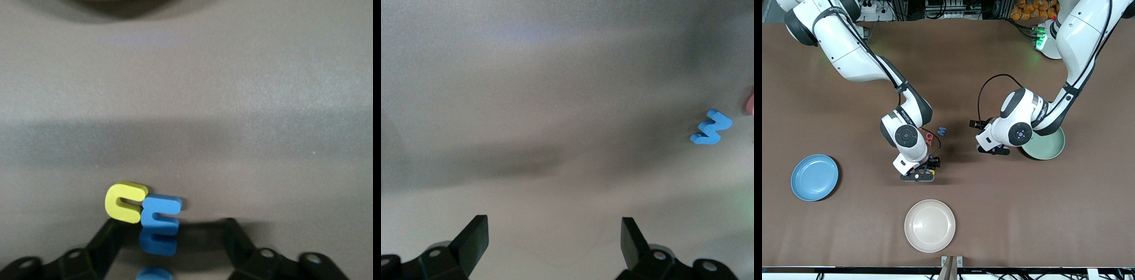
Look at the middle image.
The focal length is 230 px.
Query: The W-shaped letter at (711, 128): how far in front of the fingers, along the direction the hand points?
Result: Roughly 7.5 centimeters ahead of the tips.
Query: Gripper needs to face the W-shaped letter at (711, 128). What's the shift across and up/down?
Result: I'd say 15.8 centimeters right and 7.1 centimeters up.
